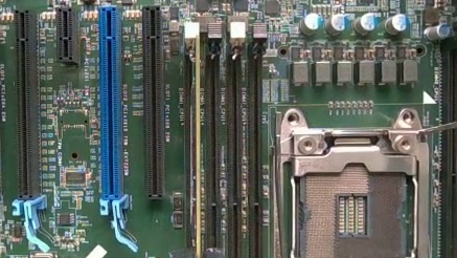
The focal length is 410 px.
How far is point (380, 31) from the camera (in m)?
0.198
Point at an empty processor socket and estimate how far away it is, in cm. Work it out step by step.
Pixel: (350, 221)
Endpoints: (287, 213), (429, 213)
Apparent size = 429 − 287 = 142 px
Real size ≈ 6.9 cm
Depth = focal length × real size ÷ apparent size = 410 × 6.9 ÷ 142 = 19.9 cm
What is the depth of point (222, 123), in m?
0.199
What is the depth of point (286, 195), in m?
0.199
